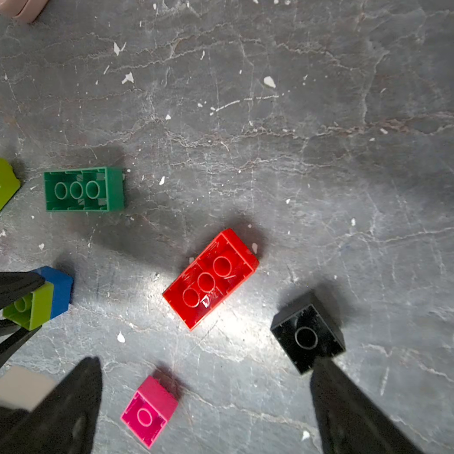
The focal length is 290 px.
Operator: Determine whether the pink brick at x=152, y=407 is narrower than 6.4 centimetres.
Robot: yes
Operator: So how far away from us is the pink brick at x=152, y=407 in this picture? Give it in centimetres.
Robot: 22.2 centimetres
